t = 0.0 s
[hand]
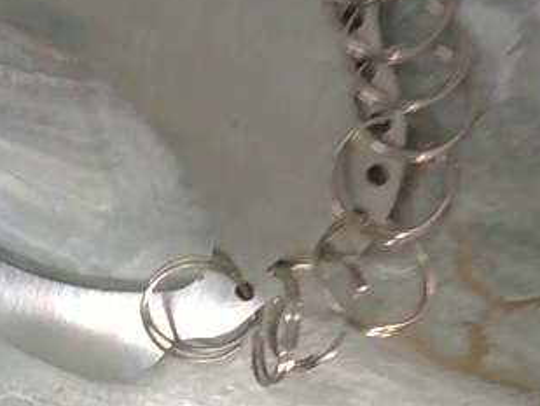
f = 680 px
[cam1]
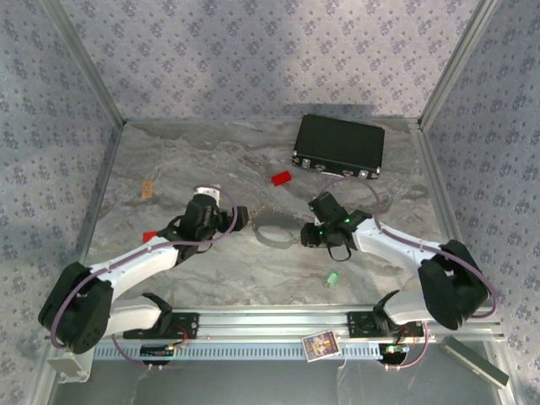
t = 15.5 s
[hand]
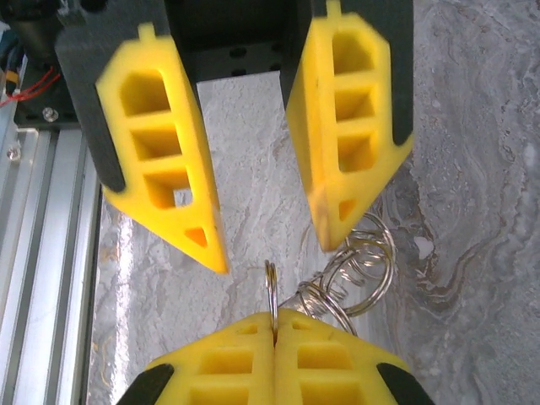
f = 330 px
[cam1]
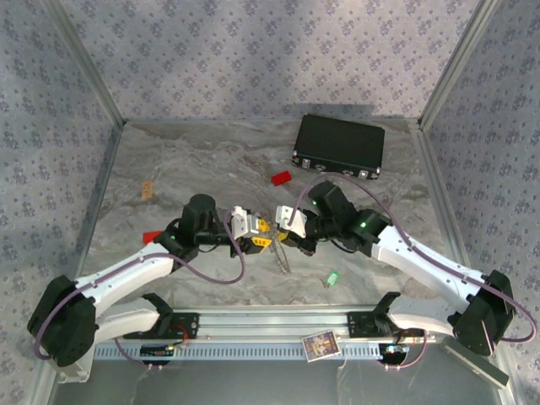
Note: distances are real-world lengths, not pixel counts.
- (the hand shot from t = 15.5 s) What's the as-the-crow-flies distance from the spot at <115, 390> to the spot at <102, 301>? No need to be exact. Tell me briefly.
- approx 7 centimeters
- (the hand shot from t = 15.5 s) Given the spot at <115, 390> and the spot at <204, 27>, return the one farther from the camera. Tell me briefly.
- The spot at <115, 390> is further away.
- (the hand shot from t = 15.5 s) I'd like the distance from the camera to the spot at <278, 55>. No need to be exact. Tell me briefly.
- Approximately 13 centimeters.
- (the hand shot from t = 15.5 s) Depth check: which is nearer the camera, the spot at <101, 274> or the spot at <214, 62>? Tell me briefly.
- The spot at <214, 62>, it seems.
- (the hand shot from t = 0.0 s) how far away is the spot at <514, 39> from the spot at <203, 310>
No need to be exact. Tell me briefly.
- Roughly 8 centimeters in a straight line.
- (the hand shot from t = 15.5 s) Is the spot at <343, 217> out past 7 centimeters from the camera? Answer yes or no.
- Yes
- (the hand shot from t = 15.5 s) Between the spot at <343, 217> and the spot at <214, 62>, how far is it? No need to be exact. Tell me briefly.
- 8 centimeters
